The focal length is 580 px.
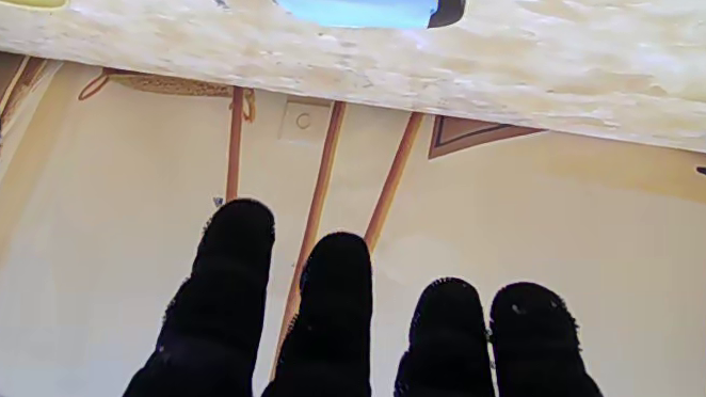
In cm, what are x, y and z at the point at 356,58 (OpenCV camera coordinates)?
(0.2, -8.5, 35.0)

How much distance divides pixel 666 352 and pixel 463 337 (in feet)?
1.278

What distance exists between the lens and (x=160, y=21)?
1.143 ft

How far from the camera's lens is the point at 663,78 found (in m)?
0.290

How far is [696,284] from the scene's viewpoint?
465 millimetres

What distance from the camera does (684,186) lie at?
46.7 centimetres

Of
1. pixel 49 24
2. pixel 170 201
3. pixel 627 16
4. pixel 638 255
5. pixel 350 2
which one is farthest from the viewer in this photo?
pixel 170 201

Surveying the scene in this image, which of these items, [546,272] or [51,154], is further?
[51,154]

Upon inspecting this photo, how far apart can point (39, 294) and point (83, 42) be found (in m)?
0.252

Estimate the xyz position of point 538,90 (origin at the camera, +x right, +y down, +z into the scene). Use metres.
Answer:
(0.107, -0.064, 0.352)

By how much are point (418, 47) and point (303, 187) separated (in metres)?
0.254

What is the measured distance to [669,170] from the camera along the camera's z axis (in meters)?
0.468

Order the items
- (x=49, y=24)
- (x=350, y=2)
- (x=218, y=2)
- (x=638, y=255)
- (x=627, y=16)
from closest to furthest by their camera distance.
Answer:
(x=350, y=2) → (x=627, y=16) → (x=218, y=2) → (x=49, y=24) → (x=638, y=255)

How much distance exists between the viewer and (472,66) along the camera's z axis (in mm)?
327

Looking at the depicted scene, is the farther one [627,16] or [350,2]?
[627,16]

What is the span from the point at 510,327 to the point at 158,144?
0.494 metres

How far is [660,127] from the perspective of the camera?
38.9 cm

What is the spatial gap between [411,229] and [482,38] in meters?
0.255

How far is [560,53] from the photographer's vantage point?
0.914ft

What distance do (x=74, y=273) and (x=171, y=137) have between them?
0.161m

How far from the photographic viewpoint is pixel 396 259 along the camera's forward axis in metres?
0.506

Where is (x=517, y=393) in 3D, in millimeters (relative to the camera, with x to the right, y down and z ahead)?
(32, 38, 123)

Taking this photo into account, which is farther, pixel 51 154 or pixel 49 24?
pixel 51 154
